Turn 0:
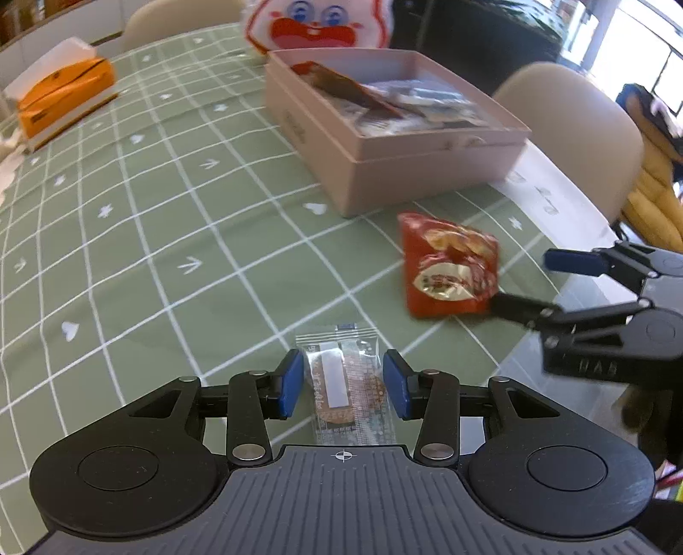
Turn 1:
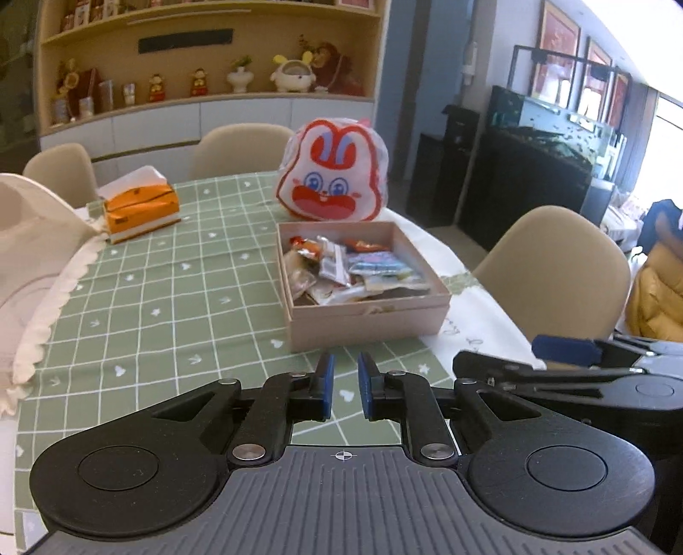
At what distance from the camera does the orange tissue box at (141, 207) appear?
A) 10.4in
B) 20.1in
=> B
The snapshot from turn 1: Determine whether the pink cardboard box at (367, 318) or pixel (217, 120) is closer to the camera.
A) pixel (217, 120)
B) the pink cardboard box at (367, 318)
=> B
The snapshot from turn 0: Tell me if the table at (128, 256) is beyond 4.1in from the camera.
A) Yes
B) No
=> A
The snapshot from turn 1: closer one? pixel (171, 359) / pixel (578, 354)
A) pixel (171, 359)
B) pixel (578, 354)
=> B
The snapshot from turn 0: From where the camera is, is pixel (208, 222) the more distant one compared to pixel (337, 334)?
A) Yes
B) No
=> A
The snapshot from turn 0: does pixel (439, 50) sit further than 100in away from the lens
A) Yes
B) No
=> B
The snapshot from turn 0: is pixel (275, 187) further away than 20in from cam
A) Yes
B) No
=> B
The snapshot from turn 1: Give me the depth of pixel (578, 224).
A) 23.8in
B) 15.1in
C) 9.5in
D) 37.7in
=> A
